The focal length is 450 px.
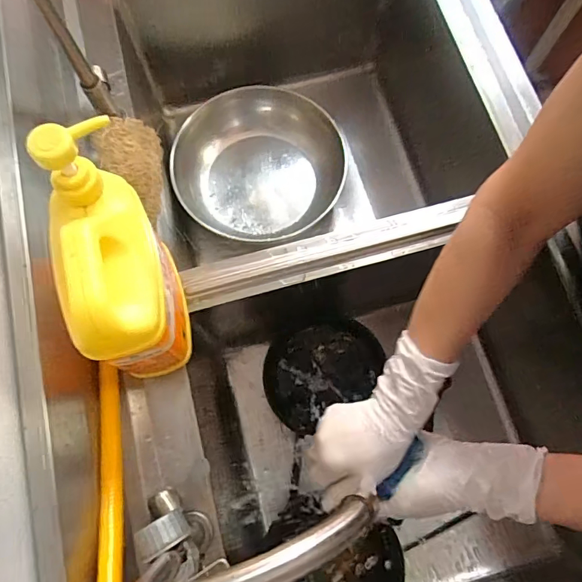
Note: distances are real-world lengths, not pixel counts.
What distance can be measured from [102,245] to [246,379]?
494 mm

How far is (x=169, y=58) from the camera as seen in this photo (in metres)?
0.829

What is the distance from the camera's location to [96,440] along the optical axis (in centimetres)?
43.4

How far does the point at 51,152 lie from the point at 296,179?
0.639 m

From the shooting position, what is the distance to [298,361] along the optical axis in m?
0.728

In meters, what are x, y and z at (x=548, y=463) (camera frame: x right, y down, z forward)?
(0.222, 0.149, 0.386)

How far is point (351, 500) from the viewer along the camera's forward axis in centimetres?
26.9

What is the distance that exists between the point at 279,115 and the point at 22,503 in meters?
0.751

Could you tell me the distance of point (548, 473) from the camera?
379 millimetres

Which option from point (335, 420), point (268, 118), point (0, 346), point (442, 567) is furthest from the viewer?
point (268, 118)

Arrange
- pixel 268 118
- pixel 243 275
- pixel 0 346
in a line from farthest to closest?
pixel 268 118
pixel 243 275
pixel 0 346

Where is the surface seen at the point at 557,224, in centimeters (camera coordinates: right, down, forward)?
(21.1, -5.3, 35.5)

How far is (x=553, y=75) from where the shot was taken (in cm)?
123.2

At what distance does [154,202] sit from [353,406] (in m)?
0.331

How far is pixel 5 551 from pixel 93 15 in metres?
0.730

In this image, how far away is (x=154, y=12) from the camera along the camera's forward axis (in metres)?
0.728

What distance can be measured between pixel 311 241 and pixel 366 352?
26.8 cm

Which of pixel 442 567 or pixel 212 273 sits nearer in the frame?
pixel 212 273

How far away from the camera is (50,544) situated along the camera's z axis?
1.194ft

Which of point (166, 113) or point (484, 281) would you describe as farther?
point (166, 113)

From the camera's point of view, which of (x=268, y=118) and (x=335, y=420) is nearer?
(x=335, y=420)

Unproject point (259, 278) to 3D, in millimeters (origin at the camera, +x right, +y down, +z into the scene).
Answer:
(-37, -15, 528)

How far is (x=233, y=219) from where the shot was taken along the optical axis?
871mm
